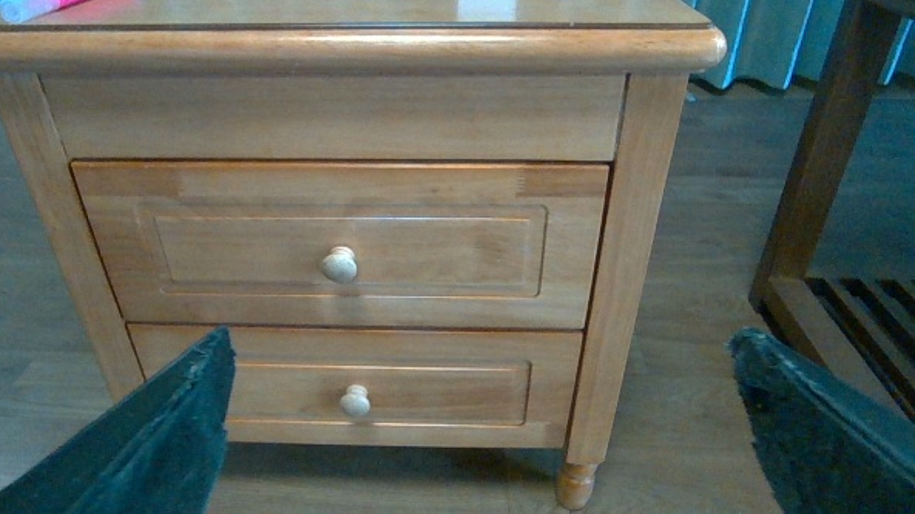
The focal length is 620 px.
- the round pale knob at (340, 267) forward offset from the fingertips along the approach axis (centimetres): 28
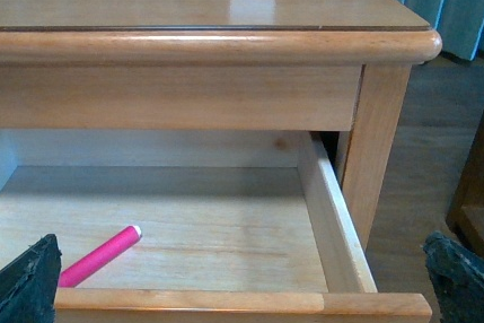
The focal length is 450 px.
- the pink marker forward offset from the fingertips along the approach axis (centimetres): 23
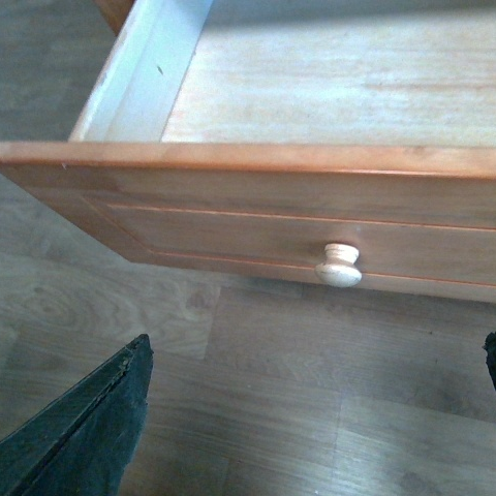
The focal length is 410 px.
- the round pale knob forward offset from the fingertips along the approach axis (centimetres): 10
